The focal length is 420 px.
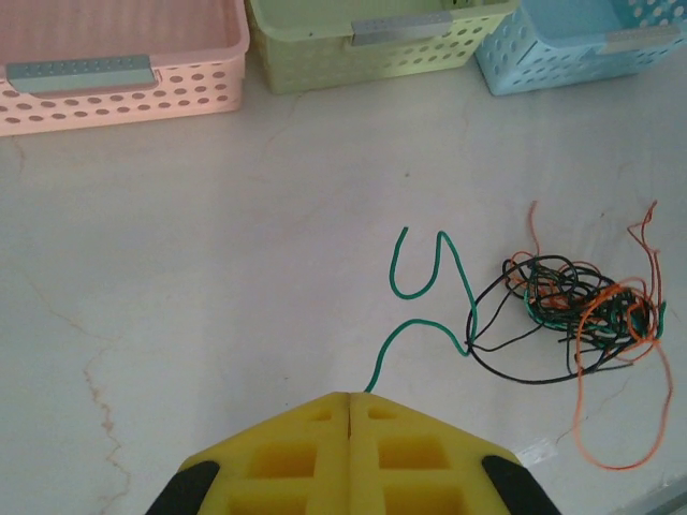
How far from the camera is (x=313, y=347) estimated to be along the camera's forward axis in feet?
1.041

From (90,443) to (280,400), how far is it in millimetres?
126

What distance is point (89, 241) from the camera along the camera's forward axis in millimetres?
308

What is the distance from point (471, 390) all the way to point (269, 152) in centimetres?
25.1

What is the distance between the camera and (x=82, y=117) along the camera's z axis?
0.310 metres

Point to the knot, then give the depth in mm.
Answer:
[568, 307], 338 mm

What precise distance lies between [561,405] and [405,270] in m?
0.168

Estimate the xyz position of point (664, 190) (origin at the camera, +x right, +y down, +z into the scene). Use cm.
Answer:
(32.0, -6.6, 41.7)

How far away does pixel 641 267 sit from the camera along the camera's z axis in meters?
0.388

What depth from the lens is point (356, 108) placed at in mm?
377

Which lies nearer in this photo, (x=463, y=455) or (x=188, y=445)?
(x=463, y=455)

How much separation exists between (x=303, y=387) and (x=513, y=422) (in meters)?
0.168

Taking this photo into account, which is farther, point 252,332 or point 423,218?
point 423,218

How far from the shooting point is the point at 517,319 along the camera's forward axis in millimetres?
353

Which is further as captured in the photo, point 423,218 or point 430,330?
point 423,218

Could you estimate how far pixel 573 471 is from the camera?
12.92 inches

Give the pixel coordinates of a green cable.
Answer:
[414,295]

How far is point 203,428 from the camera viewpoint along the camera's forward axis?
290 mm

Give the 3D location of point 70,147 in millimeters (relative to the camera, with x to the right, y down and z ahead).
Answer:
(-211, -85, 323)
